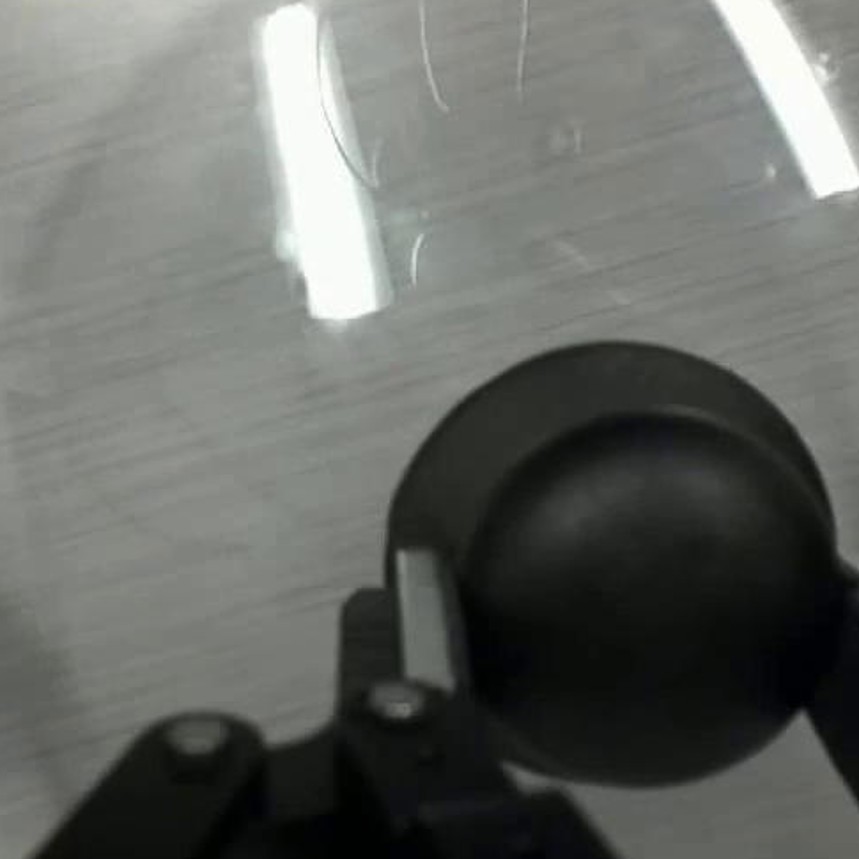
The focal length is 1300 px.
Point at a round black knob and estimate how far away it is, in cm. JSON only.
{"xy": [613, 500], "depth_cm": 15.1}
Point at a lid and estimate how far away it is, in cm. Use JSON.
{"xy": [330, 123], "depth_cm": 26.2}
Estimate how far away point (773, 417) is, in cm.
16.4
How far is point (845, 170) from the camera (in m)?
0.262
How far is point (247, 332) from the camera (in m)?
0.272
